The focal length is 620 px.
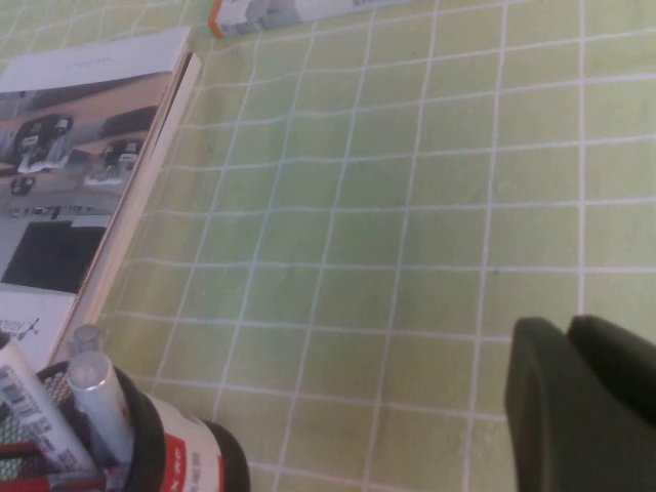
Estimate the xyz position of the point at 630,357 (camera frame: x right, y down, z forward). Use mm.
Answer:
(47, 16, 95)

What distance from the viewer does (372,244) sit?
368 millimetres

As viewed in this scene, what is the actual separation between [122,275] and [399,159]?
20.6cm

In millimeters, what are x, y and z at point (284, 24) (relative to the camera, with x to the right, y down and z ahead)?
(-28, -183, 497)

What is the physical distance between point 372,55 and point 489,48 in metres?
0.083

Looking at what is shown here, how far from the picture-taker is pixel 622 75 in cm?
36.0

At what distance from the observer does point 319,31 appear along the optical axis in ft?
1.577

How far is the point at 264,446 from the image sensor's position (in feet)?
1.090

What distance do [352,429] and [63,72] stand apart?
1.345ft

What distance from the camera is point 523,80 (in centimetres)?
38.5

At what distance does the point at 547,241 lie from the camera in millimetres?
328

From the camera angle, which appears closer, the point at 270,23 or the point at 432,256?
the point at 432,256

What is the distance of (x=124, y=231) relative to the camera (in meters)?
0.438

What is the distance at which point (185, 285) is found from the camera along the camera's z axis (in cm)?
40.7

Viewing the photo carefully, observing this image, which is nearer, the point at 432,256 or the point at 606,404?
the point at 606,404

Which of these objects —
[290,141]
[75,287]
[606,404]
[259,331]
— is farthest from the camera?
[290,141]

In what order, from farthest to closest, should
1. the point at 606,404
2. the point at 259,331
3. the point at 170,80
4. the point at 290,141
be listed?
the point at 170,80, the point at 290,141, the point at 259,331, the point at 606,404

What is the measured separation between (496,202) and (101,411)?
0.234 metres

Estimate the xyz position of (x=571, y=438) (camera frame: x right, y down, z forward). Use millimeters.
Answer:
(29, 22, 73)

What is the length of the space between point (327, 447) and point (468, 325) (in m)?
0.096

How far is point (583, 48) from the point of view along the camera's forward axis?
0.379 meters

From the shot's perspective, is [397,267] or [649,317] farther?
[397,267]

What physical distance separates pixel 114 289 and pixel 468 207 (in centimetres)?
24.3
